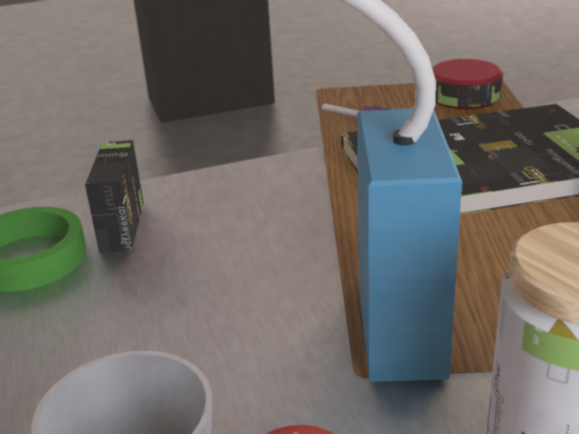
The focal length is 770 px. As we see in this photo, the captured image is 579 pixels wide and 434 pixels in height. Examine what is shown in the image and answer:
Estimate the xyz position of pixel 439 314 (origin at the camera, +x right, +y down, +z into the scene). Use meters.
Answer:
(0.091, 0.059, 0.465)

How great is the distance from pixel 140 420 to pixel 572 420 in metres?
0.218

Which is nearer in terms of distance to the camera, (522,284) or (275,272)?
(522,284)

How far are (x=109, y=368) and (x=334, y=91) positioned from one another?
0.626m

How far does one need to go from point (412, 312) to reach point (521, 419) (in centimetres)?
11.1

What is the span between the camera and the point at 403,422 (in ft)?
1.522

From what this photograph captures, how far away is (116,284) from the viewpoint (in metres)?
0.611

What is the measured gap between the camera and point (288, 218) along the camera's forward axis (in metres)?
0.688

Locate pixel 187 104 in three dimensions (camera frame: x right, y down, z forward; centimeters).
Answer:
(-38.4, -42.5, 289.6)

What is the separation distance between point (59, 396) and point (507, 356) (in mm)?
218

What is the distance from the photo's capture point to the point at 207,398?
365 millimetres

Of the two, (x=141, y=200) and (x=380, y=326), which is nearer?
(x=380, y=326)

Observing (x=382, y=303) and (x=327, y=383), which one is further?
(x=327, y=383)

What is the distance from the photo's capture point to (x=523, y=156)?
2.381 feet

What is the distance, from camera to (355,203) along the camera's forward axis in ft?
2.306

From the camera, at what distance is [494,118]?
80.8 cm

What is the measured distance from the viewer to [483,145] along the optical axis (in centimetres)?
75.3
